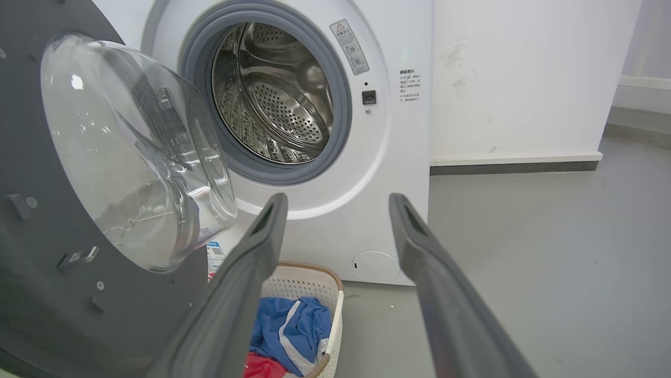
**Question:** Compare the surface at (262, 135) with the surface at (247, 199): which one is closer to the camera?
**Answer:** the surface at (247, 199)

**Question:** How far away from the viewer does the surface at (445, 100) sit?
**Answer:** approximately 93.0 centimetres

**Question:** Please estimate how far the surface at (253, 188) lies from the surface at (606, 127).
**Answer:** approximately 153.8 centimetres

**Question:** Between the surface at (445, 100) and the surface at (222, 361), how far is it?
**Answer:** approximately 103.7 centimetres

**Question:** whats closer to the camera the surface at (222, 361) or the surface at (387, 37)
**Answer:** the surface at (222, 361)

